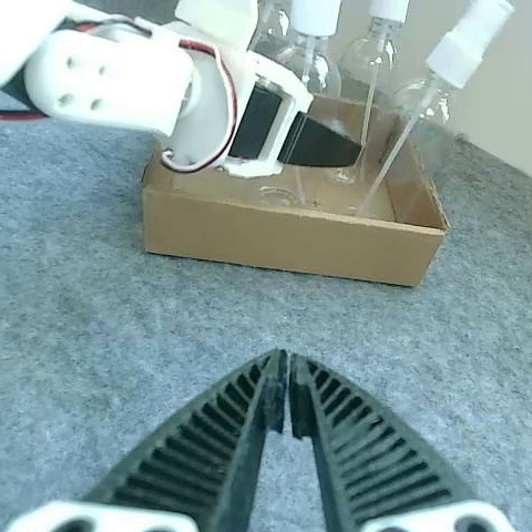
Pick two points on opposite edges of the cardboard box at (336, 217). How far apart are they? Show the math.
Actual span: about 15.4 cm
Endpoints: (144, 225), (442, 213)
Span in pixels = sqrt((442 - 144)^2 + (225 - 213)^2) = 298 px
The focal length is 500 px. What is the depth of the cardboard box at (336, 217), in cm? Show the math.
Distance from the camera = focal length * actual span / span in pixels = 500 * 15.4 / 298 = 25.8 cm
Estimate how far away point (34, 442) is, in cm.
17.6
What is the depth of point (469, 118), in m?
0.453
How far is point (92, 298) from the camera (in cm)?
22.9
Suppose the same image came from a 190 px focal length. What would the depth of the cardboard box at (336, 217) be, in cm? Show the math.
Distance from the camera = focal length * actual span / span in pixels = 190 * 15.4 / 298 = 9.8 cm
